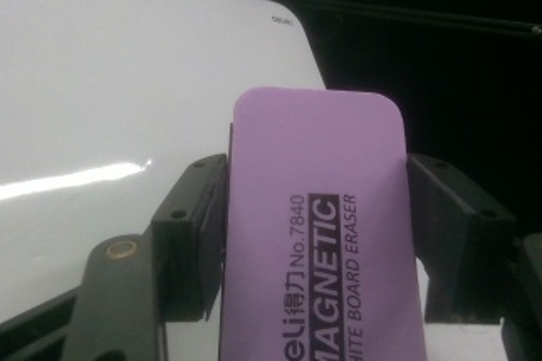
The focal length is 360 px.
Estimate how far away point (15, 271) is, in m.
0.14
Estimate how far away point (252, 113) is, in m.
0.09
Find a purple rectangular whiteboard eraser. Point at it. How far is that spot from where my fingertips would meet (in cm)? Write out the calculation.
Where the fingertips would meet: pixel (315, 180), depth ≈ 11.2 cm
Purple rectangular whiteboard eraser: pixel (323, 298), depth ≈ 8.0 cm
Ahead = object depth − fingertip depth = 8.0 − 11.2 = -3.2 cm
Right of the fingertips ≈ -0.1 cm
Down from the fingertips ≈ 2.4 cm
Straight-line distance = √(ahead² + right² + down²) = √((-3.2)² + (-0.1)² + 2.4²) = 4.0 cm
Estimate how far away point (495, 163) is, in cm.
104.1
